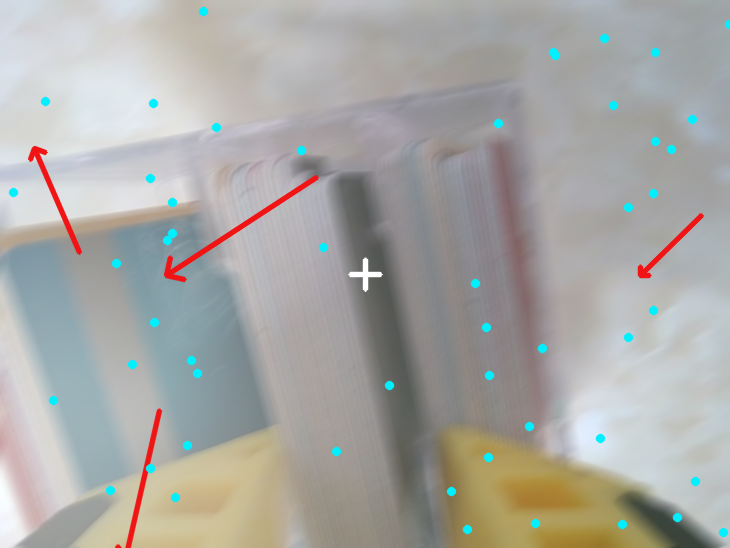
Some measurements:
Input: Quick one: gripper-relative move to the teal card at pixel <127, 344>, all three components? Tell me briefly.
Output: 4.2 cm to the left, 2.8 cm up and 0.3 cm back, gripper frame.
